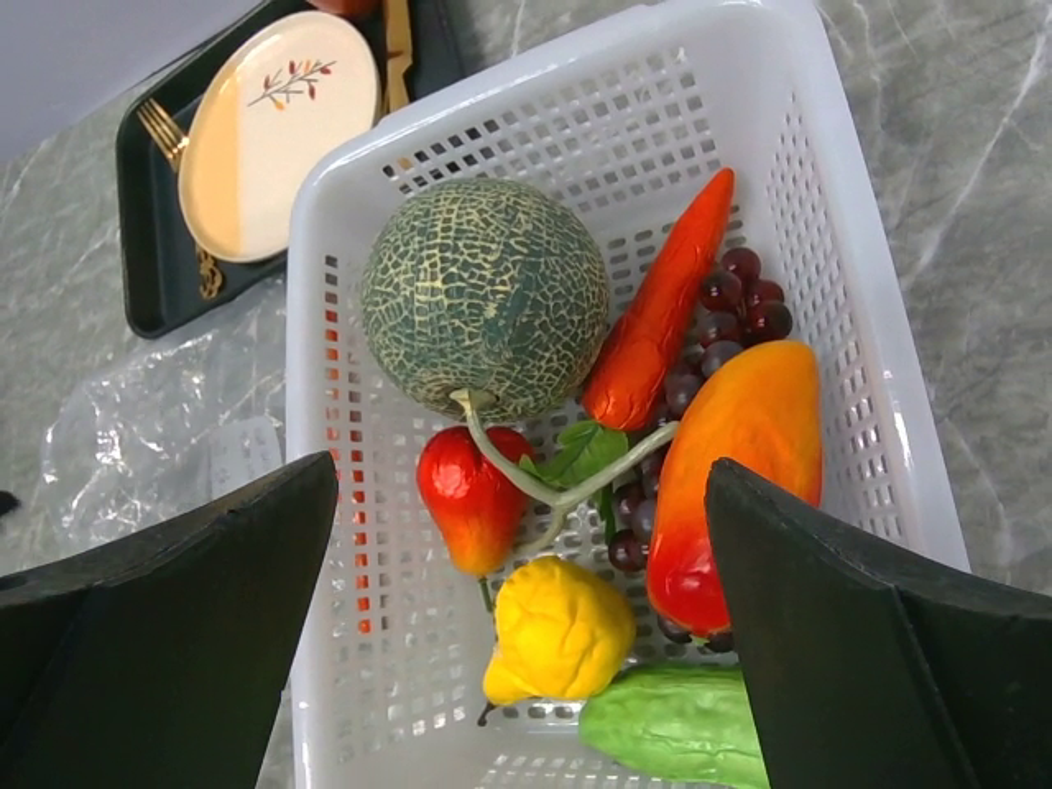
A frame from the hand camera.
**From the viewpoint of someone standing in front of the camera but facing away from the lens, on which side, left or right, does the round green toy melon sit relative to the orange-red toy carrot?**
left

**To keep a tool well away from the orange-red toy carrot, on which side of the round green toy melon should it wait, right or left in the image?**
left

